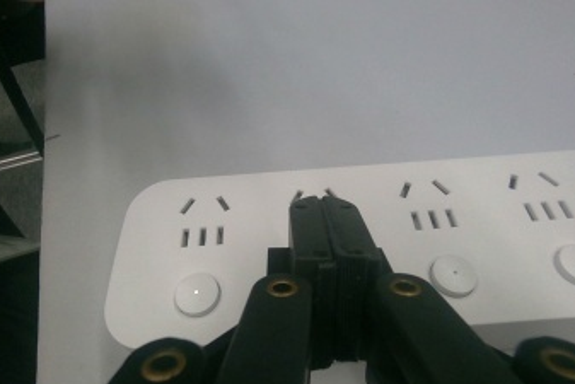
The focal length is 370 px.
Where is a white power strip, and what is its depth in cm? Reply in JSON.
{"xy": [514, 227], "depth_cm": 13.2}
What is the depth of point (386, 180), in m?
0.15
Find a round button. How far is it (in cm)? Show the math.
Pixel: (198, 287)
Opposite edges: (174, 295), (219, 295)
Span in the image = 219 - 174 = 45 px
True span ≈ 1.5 cm
Depth = focal length · true span / span in the image = 370 · 1.5 / 45 = 12.3 cm
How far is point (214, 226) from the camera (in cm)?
13.9
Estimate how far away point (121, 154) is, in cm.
20.6
